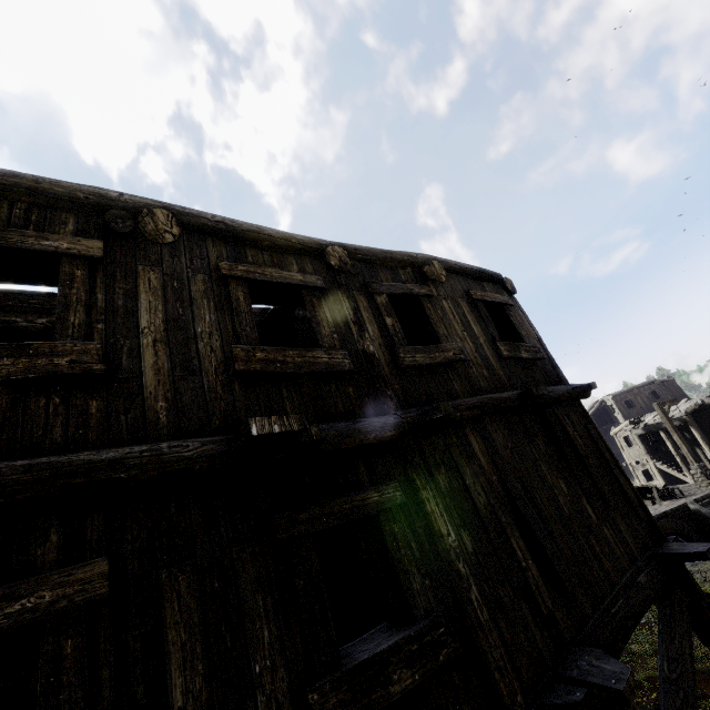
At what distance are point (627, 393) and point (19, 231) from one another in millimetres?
47379

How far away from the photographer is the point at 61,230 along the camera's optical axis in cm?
330

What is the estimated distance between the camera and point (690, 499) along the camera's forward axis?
56.7 feet

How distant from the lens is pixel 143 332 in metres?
3.19

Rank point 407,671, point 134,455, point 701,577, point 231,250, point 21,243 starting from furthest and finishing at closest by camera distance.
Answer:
point 701,577
point 231,250
point 21,243
point 407,671
point 134,455

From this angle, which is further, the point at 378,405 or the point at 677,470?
the point at 677,470

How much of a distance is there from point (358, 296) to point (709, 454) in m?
31.8

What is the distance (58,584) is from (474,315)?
6.12 metres

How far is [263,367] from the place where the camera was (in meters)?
3.53

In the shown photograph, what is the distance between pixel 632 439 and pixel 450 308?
3296 centimetres

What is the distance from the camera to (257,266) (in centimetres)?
421

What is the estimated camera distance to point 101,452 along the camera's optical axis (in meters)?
2.46

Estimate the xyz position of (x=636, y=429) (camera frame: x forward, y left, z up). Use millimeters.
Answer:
(29078, -23035, -6134)

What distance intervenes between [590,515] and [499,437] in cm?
183

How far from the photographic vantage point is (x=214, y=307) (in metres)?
3.72

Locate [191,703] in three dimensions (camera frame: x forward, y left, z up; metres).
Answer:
(2.12, 0.97, -2.08)

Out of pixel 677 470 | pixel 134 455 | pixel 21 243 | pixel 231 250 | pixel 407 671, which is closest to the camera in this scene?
pixel 134 455

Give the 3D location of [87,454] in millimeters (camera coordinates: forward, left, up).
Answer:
(2404, 1814, -672)

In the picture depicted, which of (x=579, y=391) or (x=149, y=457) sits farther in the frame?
(x=579, y=391)

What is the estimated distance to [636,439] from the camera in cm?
2923

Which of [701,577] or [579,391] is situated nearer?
[579,391]

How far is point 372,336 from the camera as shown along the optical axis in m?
4.72

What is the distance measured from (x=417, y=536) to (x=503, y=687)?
1337 millimetres
